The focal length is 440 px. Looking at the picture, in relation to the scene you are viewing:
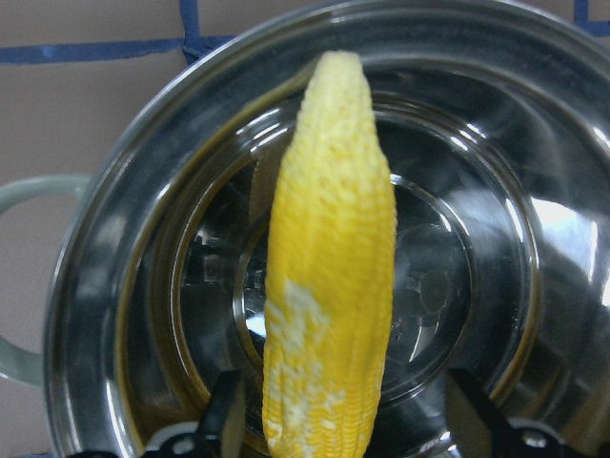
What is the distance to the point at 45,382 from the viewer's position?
13.8 centimetres

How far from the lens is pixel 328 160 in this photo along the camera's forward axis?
0.466ft

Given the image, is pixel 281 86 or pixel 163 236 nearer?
pixel 281 86

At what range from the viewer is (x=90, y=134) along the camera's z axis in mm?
249

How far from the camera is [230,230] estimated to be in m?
0.223

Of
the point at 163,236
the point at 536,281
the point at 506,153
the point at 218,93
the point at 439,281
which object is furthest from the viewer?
the point at 439,281

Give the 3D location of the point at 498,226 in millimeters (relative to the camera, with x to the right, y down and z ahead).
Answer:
(100, -1, 234)

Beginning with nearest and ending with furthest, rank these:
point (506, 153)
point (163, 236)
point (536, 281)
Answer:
point (163, 236), point (506, 153), point (536, 281)

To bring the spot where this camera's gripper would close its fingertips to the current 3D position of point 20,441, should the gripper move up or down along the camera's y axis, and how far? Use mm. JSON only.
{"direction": "down", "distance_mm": 71}

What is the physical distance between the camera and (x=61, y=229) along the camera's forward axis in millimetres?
254

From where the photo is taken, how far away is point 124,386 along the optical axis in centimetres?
15.7

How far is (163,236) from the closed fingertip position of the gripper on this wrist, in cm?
9.1

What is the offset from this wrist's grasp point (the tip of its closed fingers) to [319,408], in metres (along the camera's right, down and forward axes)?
(-0.008, 0.012, 0.012)

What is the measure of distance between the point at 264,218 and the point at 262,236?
0.42 inches

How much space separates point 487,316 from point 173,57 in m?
0.228

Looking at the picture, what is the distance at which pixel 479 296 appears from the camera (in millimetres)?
247

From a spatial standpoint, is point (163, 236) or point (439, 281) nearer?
point (163, 236)

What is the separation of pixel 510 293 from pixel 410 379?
0.244ft

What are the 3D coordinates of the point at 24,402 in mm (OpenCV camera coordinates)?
(-172, 105, 264)

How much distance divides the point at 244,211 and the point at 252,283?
42 millimetres

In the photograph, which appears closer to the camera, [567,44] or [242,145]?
[567,44]

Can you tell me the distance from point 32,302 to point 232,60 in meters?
0.209

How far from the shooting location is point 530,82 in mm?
152

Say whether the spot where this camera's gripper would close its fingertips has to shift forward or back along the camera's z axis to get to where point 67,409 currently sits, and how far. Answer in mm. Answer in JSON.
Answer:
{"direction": "back", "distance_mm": 18}

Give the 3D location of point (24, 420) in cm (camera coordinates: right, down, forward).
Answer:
(-17.2, 11.6, 26.5)

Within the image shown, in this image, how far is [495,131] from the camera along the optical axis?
7.66 inches

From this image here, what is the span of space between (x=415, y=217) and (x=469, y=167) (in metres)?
0.039
